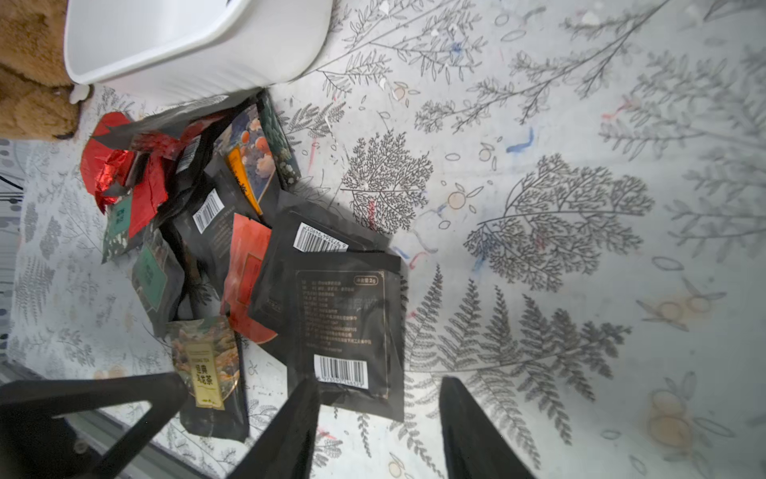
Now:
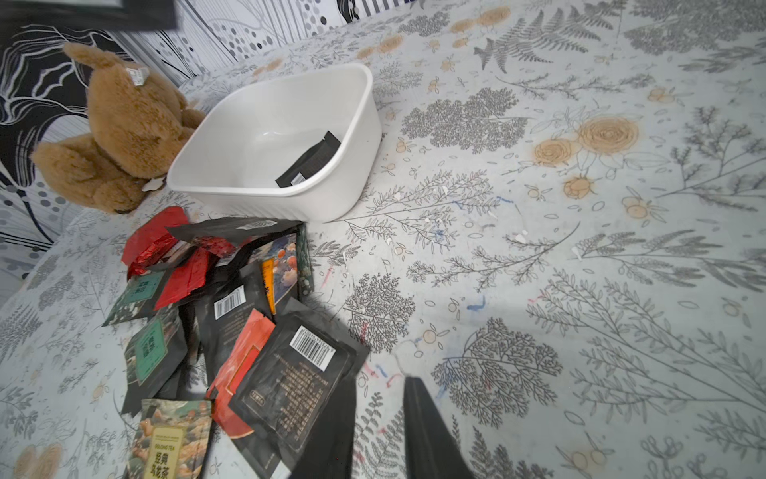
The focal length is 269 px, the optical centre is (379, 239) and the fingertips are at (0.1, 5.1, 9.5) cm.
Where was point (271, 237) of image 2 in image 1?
[228, 119]
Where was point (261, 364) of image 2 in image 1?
[268, 272]
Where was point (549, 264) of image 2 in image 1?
[640, 48]
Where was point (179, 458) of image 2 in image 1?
[216, 367]
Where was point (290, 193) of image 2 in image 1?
[214, 35]
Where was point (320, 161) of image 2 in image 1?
out of view
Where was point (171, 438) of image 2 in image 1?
[202, 351]
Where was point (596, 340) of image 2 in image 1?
[716, 152]
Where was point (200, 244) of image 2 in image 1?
[143, 148]
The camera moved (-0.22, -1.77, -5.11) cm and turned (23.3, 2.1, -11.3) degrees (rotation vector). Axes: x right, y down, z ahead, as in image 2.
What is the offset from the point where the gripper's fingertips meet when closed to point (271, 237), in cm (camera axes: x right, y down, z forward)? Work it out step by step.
Match in image 1: (228, 119)
Lens distortion: small, but non-square pixels can throw off triangulation
Depth by eye ≈ 27.8 cm
Right of the camera = (x − centre x) × depth ÷ focal length = (271 − 379) × 27.8 ÷ 269 = -11.2 cm
Down from the camera = (y − centre y) × depth ÷ focal length = (237 − 239) × 27.8 ÷ 269 = -0.2 cm
Offset = (right, down, depth) − fingertips = (-11.2, -0.2, 27.8) − (0.1, 5.1, 9.5) = (-11.3, -5.3, 18.3) cm
Would the fingertips close on that exact spot? no
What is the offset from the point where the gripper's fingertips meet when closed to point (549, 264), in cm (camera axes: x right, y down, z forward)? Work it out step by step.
Match in image 1: (640, 48)
Lens distortion: small
With the camera's turn undone = (640, 48) rotated by (-23.3, -2.1, 11.3) degrees = (605, 226)
Parallax in x = 605 − 549 = 56 px
Pixels from centre = 605 − 379 = 226 px
Depth = (focal length × move right − pixels from centre × move ahead) ÷ parallax = (269 × (-0.22) − 226 × (-5.11)) ÷ 56 = (-59.18 − (-1154.86)) ÷ 56 = 1095.68 ÷ 56 = 19.6 cm
Right of the camera = (x − centre x) × depth ÷ focal length = (549 − 379) × 19.6 ÷ 269 = 12.4 cm
Down from the camera = (y − centre y) × depth ÷ focal length = (264 − 239) × 19.6 ÷ 269 = 1.8 cm
Offset = (right, down, depth) − fingertips = (12.4, 1.8, 19.6) − (0.1, 5.1, 9.5) = (12.3, -3.3, 10.1) cm
Would the fingertips close on that exact spot? no
